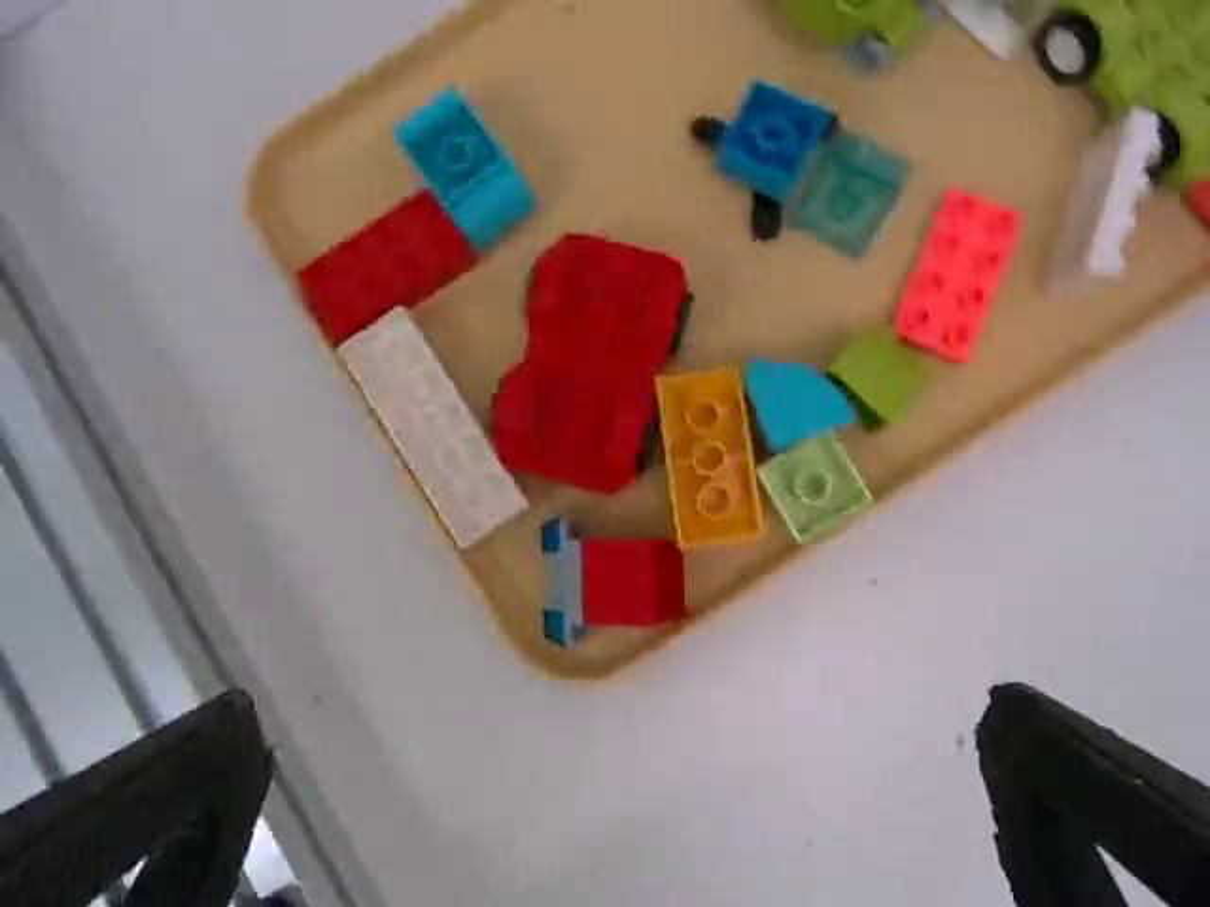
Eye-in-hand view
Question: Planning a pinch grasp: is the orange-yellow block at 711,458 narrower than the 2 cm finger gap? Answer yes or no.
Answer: no

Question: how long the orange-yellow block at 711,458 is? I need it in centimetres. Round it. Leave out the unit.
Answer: 7

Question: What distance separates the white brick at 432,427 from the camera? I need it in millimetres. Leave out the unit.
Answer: 293

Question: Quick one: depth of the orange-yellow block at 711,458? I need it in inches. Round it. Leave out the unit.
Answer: 11

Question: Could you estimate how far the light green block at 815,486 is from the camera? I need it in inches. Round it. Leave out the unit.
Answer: 11

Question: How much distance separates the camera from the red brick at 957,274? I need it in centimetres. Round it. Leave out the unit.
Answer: 29

